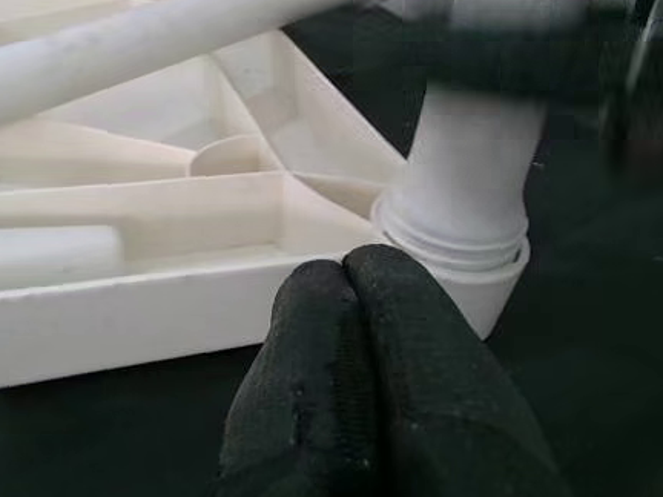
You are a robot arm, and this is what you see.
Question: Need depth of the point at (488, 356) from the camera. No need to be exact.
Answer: 7 cm.

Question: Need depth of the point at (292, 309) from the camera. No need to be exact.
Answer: 8 cm.

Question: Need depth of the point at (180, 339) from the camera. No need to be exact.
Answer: 19 cm.

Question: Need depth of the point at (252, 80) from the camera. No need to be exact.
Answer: 33 cm.

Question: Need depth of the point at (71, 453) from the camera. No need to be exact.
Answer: 17 cm.

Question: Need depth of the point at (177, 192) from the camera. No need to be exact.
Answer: 21 cm.

